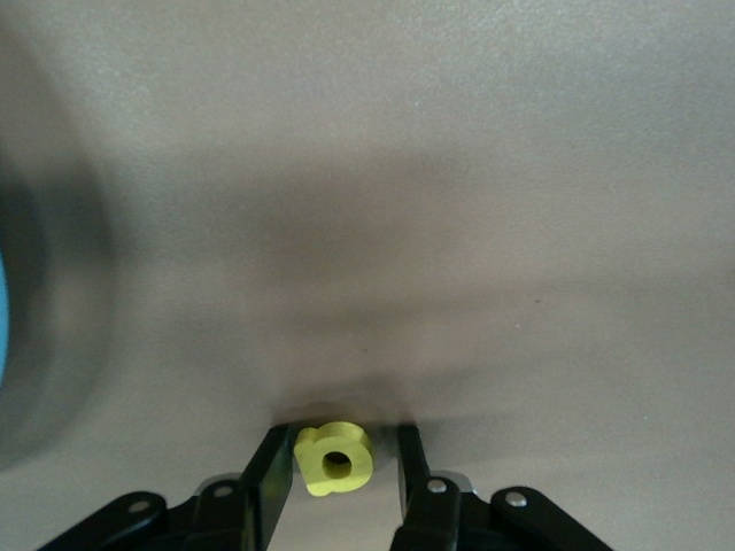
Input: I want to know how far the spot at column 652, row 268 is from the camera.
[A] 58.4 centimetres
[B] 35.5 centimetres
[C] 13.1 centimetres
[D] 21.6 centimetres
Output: C
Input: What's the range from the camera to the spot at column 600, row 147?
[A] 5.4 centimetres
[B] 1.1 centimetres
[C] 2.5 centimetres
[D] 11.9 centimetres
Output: D
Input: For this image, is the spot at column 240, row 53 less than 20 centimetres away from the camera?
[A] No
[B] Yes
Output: B
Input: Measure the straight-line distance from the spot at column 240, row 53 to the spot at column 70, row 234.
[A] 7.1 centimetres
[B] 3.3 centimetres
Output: A
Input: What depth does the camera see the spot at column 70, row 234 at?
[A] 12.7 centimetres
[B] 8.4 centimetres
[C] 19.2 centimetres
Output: A
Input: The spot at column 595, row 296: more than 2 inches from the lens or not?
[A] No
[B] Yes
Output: B
